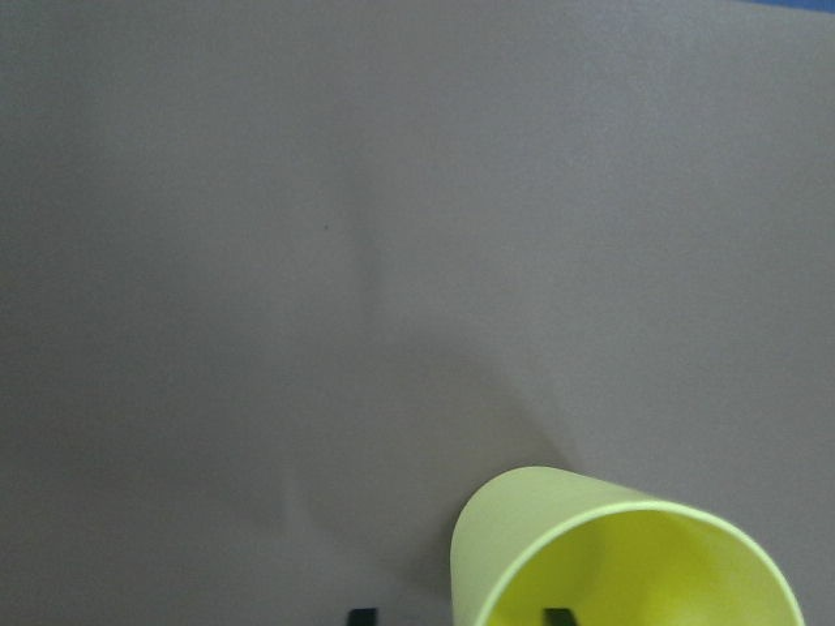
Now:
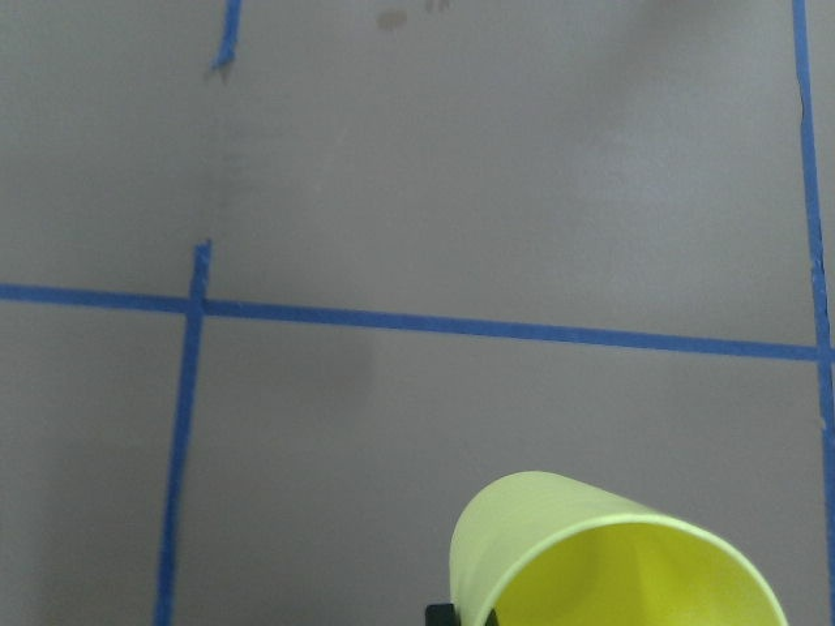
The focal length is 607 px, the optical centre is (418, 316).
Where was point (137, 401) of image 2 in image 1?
out of view
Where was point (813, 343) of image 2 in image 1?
out of view
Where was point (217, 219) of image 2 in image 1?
out of view
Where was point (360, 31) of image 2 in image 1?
out of view
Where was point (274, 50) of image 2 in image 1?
out of view
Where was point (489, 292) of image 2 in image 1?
out of view
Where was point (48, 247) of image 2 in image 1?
out of view
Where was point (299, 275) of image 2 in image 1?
out of view
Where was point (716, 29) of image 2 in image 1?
out of view
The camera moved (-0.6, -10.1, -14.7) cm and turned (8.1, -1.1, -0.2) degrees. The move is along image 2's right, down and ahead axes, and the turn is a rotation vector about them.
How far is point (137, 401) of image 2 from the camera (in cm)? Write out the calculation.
Match in image 1: out of view, so can't triangulate
Depth ≈ 35.4 cm
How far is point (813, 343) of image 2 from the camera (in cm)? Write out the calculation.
Match in image 1: out of view, so can't triangulate
Depth ≈ 39.3 cm
